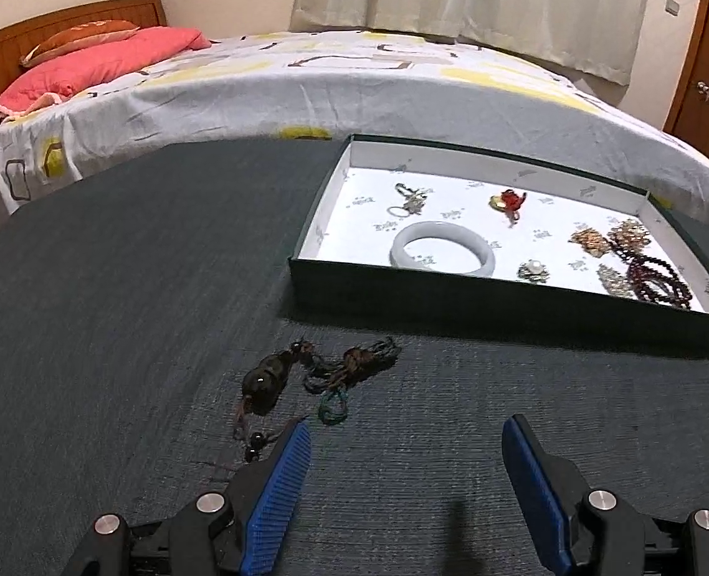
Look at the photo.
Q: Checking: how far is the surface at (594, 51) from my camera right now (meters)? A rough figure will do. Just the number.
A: 1.33
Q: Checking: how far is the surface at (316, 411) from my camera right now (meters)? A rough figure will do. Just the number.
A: 0.17
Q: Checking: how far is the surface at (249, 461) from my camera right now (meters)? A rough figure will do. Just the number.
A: 0.14
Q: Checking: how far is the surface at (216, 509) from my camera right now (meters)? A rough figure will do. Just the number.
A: 0.07
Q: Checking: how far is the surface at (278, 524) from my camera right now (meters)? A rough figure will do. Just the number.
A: 0.08
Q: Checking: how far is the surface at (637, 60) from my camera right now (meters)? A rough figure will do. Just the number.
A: 1.32
